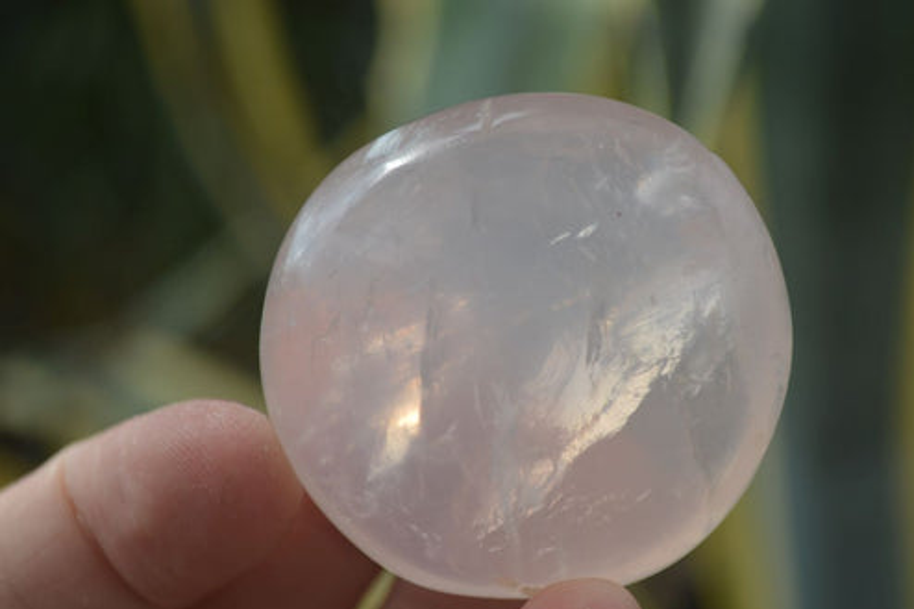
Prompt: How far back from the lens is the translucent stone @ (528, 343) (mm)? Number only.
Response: 170

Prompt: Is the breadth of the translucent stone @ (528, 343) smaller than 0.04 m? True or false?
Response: False.

